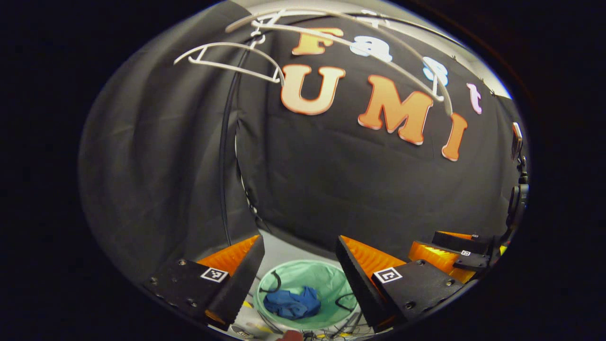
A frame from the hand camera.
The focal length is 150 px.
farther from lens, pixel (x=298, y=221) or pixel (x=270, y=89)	Pixel (x=298, y=221).
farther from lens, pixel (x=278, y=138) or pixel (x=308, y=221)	Pixel (x=308, y=221).
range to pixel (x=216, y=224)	0.832 m.
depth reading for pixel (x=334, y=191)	0.818 m.
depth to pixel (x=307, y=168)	0.811 m.
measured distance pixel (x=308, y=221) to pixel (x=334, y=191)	0.332 m.
